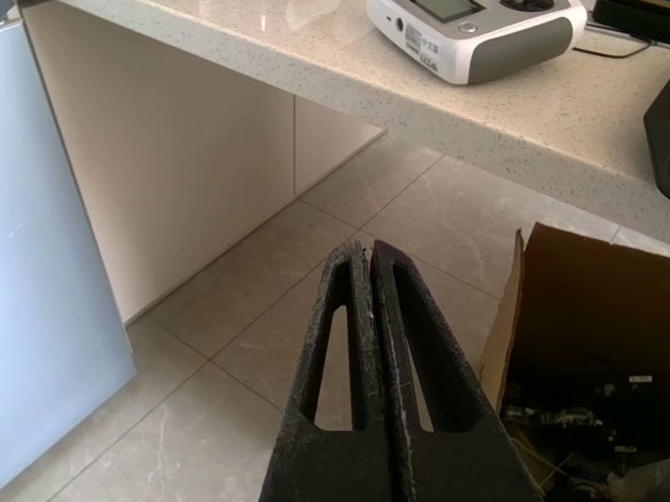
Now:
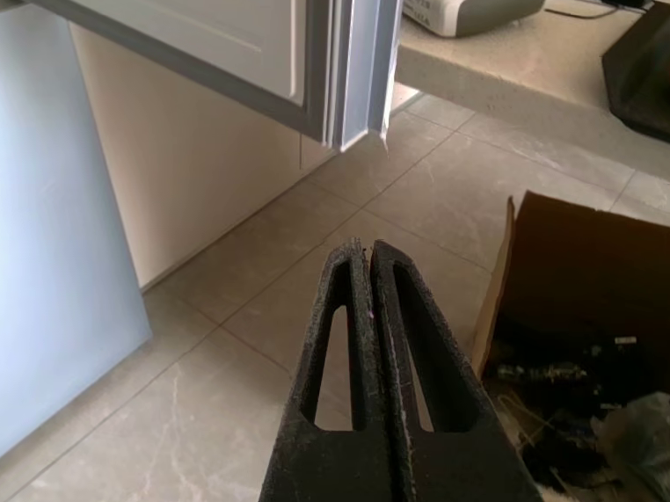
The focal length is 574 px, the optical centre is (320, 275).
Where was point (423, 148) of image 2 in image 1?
[423, 162]
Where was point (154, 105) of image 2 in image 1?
[134, 133]
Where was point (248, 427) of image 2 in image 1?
[239, 475]
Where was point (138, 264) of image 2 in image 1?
[120, 297]
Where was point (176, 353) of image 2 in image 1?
[163, 392]
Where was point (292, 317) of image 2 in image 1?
[286, 351]
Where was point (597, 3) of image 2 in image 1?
[625, 38]
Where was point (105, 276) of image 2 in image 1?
[83, 318]
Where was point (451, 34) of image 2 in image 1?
[463, 82]
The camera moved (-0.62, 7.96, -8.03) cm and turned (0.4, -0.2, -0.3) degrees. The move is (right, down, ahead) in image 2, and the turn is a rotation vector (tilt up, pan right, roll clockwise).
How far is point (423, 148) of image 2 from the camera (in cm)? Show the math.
In image 1: (423, 162)
Lens distortion: small
With the camera's turn undone = (423, 162) rotated by (-0.4, 0.2, 0.3) degrees = (426, 167)
Parallax in y = 167 - 148 = 19 px
Pixels from centre = 167 - 275 = -108 px
Depth = (focal length · move down - pixels from centre · move ahead) / parallax = (574 · 7.96 - (-108) · (-8.03)) / 19 = (4569.04 - 867.24) / 19 = 3701.8 / 19 = 194.8 cm
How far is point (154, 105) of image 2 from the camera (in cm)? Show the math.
In image 1: (134, 133)
Lens distortion: small
With the camera's turn undone = (134, 133) rotated by (-0.4, 0.2, 0.3) degrees = (137, 136)
Parallax in y = 136 - 105 = 31 px
Pixels from centre = 136 - 275 = -139 px
Depth = (focal length · move down - pixels from centre · move ahead) / parallax = (574 · 7.96 - (-139) · (-8.03)) / 31 = (4569.04 - 1116.17) / 31 = 3452.87 / 31 = 111.4 cm
